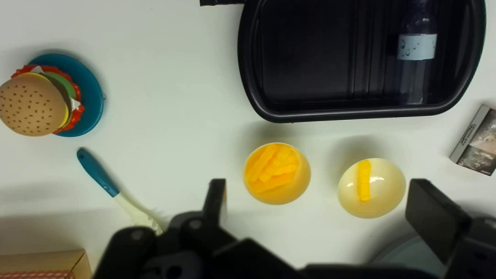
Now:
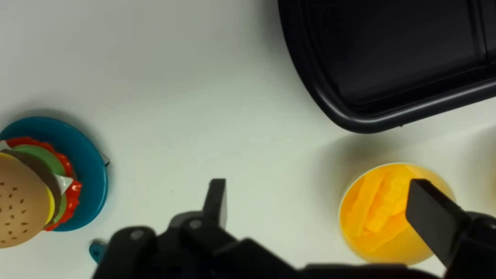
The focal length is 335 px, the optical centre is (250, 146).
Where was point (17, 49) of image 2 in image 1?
[60, 6]
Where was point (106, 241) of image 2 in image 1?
[90, 150]
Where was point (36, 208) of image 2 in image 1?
[58, 116]
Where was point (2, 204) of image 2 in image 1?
[38, 108]
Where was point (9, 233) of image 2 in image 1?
[37, 127]
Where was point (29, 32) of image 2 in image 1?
out of view
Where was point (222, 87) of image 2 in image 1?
[193, 70]
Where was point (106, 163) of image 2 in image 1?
[104, 98]
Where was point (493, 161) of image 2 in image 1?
[343, 157]
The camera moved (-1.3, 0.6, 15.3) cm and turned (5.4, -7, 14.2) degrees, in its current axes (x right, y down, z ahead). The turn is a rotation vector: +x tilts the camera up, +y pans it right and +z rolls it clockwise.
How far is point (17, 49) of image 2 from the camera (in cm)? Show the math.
Match in image 1: (60, 6)
Lens distortion: small
Without the rotation = (60, 6) rotated by (-5.4, 7, -14.2) degrees = (93, 90)
Parallax in x = 93 − 17 = 76 px
Pixels from centre = 93 − 250 = -157 px
Depth = (focal length × move right − pixels from centre × move ahead) ÷ parallax = (335 × (-1.3) − (-157) × 15.3) ÷ 76 = (-435.5 − (-2402.1)) ÷ 76 = 1966.6 ÷ 76 = 25.9 cm
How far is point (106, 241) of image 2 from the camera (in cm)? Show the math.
Match in image 1: (90, 150)
Lens distortion: small
Without the rotation = (90, 150) rotated by (-5.4, 7, -14.2) degrees = (145, 213)
Parallax in x = 145 − 106 = 39 px
Pixels from centre = 145 − 250 = -105 px
Depth = (focal length × move right − pixels from centre × move ahead) ÷ parallax = (335 × (-1.3) − (-105) × 15.3) ÷ 39 = (-435.5 − (-1606.5)) ÷ 39 = 1171 ÷ 39 = 30.0 cm
